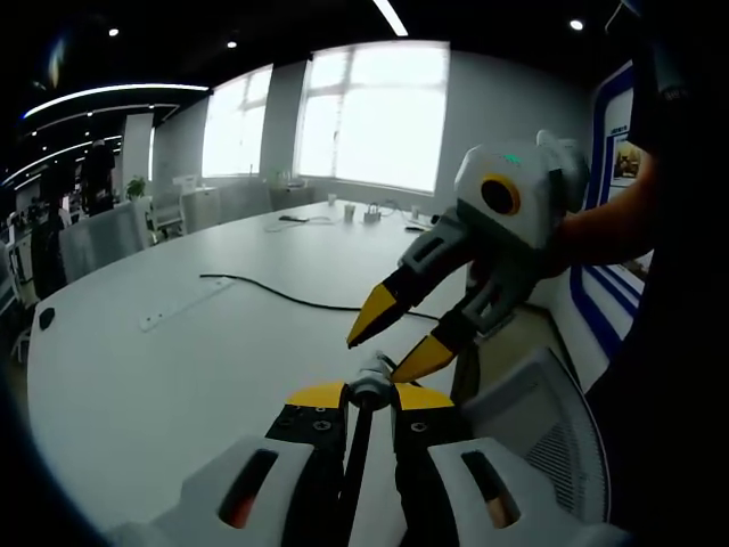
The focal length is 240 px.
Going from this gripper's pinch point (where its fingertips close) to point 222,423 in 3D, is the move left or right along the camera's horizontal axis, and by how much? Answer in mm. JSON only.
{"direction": "left", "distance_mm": 204}

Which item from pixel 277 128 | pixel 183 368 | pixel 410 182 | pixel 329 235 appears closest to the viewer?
pixel 183 368

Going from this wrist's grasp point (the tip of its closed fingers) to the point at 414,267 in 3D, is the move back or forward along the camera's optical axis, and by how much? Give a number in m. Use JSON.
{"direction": "forward", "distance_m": 0.058}

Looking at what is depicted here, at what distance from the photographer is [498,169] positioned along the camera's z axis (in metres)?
0.112

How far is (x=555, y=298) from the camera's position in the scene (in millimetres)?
1990

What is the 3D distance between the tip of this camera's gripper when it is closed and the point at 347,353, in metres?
0.318

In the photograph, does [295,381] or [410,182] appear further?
[410,182]

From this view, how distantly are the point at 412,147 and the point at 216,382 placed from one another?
2588mm

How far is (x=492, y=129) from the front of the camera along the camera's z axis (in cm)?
179.6

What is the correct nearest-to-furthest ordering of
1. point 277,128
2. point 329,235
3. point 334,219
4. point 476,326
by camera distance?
point 476,326 < point 329,235 < point 334,219 < point 277,128

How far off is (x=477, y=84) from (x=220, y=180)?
4126 mm

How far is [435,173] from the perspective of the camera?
7.467ft

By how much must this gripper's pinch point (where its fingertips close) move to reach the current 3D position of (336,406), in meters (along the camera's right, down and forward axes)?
(-0.016, -0.007, -0.031)

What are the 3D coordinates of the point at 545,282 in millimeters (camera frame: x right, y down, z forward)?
(1864, 63, 2055)

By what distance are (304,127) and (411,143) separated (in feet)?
4.817

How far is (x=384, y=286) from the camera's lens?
0.176 metres

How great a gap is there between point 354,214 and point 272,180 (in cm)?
186.3

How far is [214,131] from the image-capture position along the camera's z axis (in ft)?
10.825

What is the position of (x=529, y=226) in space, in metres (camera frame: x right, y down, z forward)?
(0.095, -0.029, 0.118)

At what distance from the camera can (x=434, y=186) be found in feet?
7.453

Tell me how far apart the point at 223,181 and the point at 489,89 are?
413.6 centimetres

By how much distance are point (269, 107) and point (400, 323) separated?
369.1 centimetres

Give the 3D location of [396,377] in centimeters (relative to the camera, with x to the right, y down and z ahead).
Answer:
(1.8, 6.5, 14.5)

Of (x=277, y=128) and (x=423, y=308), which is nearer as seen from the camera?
(x=423, y=308)

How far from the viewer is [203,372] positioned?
311mm

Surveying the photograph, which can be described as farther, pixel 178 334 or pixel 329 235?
pixel 329 235

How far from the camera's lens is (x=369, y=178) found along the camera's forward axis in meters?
2.590
